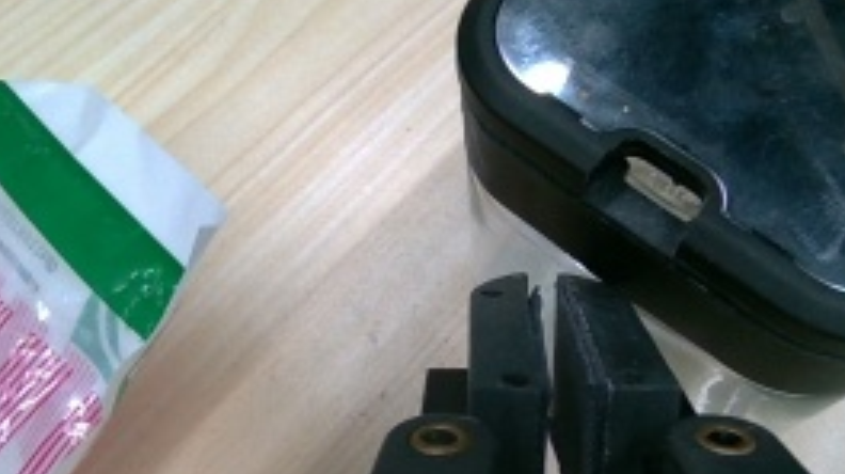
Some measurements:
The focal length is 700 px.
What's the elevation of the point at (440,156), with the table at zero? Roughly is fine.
Its height is 0 inches.
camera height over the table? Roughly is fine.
The camera is at 6 inches.
